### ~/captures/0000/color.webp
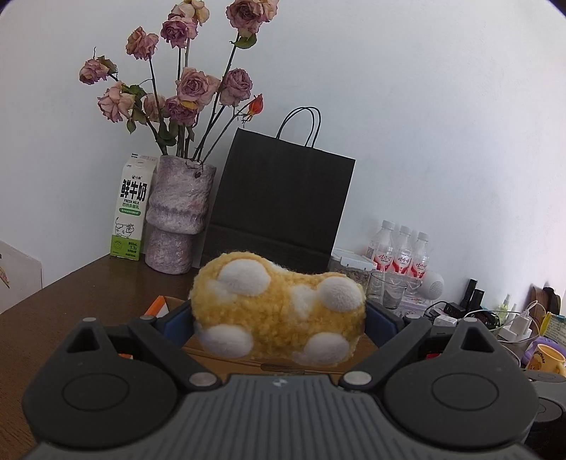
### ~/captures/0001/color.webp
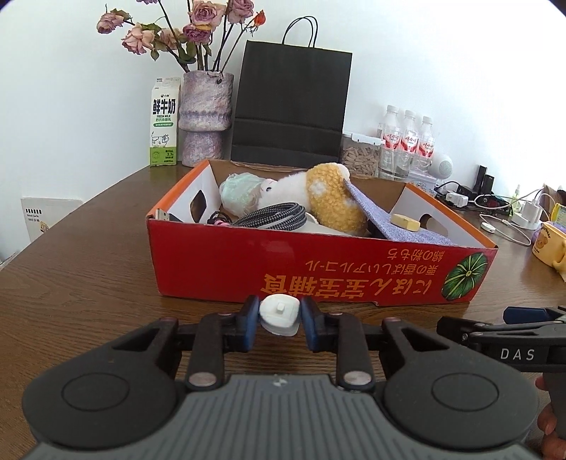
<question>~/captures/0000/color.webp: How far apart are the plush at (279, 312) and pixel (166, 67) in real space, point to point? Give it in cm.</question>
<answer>69.9 cm</answer>
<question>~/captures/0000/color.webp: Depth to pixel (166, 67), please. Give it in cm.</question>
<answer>53.7 cm</answer>
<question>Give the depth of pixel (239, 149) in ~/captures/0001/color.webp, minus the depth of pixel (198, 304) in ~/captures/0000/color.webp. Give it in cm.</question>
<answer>47.4 cm</answer>
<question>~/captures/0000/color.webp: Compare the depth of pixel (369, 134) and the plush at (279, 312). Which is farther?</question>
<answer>pixel (369, 134)</answer>
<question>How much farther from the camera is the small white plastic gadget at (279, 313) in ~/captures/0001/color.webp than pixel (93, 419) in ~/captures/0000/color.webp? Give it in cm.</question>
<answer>10.4 cm</answer>
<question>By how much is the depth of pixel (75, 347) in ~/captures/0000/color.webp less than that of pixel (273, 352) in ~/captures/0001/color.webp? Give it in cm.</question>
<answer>10.7 cm</answer>
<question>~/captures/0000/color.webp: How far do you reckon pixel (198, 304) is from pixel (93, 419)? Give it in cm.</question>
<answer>8.0 cm</answer>
